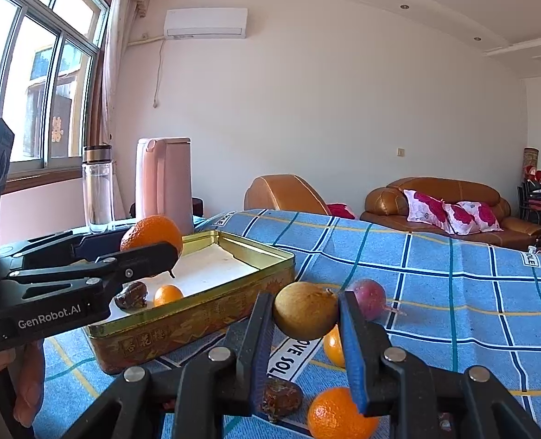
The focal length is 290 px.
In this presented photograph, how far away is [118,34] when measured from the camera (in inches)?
68.83

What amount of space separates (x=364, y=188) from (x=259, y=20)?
2.046 m

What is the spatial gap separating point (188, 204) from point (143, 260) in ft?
1.576

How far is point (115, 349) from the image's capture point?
0.660 feet

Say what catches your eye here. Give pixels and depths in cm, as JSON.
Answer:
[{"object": "blue checked bench", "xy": [509, 301], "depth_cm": 27.7}, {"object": "dark date", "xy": [132, 294], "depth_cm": 29.6}, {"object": "purple fruit", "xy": [369, 299], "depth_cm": 28.9}, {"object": "brown-yellow fruit", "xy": [306, 309], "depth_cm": 10.4}]

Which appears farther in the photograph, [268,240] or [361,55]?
[361,55]

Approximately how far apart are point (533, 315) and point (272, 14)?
3.024 m

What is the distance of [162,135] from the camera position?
8.114 feet

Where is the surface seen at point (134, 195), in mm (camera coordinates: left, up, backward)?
(1330, 234, -2539)

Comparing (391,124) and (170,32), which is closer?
(170,32)

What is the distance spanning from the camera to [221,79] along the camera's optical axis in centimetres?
242.2

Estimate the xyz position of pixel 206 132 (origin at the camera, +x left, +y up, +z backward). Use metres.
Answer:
(0.611, 0.807, -2.520)

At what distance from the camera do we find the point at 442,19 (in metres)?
2.235

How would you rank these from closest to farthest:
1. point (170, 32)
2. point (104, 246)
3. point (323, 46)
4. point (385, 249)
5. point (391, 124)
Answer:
1. point (104, 246)
2. point (385, 249)
3. point (170, 32)
4. point (323, 46)
5. point (391, 124)

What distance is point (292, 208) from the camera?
4.747 ft

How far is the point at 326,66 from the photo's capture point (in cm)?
249.6

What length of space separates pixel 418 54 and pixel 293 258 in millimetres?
3353

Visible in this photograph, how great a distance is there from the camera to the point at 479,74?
104.57 inches
